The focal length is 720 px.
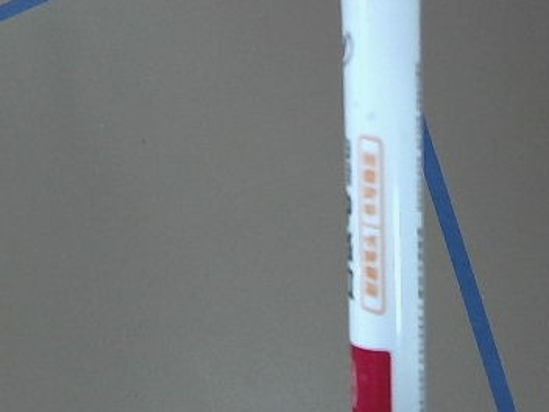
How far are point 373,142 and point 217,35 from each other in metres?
0.34

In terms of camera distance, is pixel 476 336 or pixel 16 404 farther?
pixel 16 404

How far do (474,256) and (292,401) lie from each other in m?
0.15

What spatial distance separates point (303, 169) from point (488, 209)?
0.369ft

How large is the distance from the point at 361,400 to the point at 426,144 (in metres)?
0.30

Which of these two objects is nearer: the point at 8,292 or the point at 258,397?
the point at 258,397

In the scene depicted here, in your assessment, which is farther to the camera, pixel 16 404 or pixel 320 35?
pixel 16 404

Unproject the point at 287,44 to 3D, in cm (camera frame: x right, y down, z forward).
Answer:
(0.8, -9.7, 42.9)

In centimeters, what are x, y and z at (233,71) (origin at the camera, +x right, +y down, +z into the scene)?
(-2.5, -8.3, 44.4)

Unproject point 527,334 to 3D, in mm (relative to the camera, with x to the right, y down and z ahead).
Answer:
(144, 73, 408)

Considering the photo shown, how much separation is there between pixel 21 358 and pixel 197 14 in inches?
10.68

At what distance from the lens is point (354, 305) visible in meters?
0.13

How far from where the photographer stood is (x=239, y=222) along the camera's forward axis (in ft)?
1.50

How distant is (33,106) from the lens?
49.6cm

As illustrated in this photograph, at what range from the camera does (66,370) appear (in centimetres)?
52.0

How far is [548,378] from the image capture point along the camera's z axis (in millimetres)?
407

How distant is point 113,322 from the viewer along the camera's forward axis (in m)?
0.50

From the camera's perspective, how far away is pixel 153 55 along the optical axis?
0.46 m

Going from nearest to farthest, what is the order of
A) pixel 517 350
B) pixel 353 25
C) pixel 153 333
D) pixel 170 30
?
pixel 353 25 → pixel 517 350 → pixel 170 30 → pixel 153 333

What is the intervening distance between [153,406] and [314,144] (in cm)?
21.0

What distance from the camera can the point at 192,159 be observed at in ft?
1.52

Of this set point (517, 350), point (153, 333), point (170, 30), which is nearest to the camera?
point (517, 350)

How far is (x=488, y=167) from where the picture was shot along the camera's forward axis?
1.312ft
